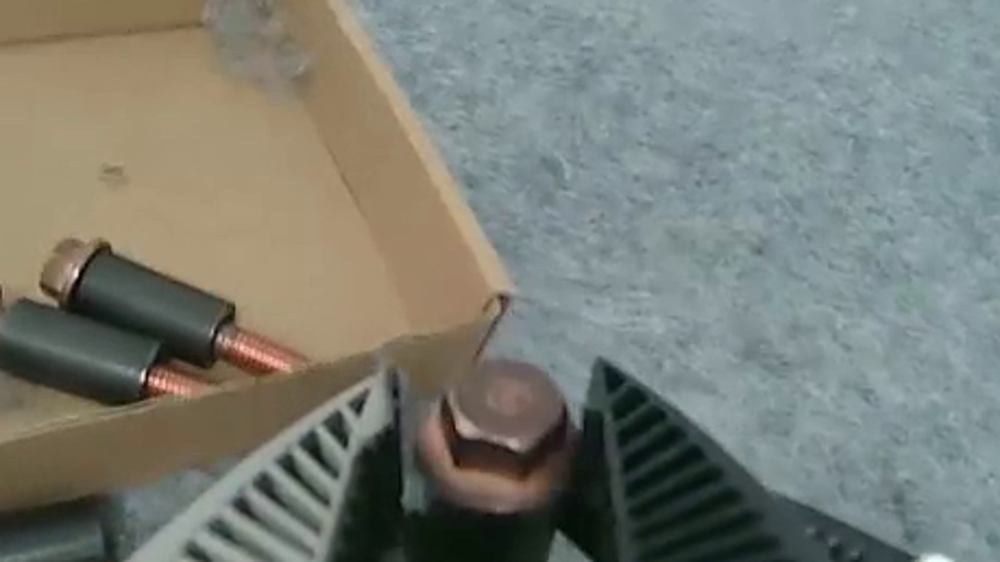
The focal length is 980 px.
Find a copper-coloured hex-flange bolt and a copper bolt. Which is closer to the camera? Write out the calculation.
Copper-coloured hex-flange bolt: pixel (94, 282), depth ≈ 22.6 cm
Copper bolt: pixel (497, 443), depth ≈ 10.4 cm
Depths: 10.4 < 22.6
Answer: copper bolt
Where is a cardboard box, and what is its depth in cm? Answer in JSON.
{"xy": [27, 90], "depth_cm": 28.1}
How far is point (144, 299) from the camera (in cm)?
22.7
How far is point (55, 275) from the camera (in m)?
0.22
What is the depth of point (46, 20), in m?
0.29
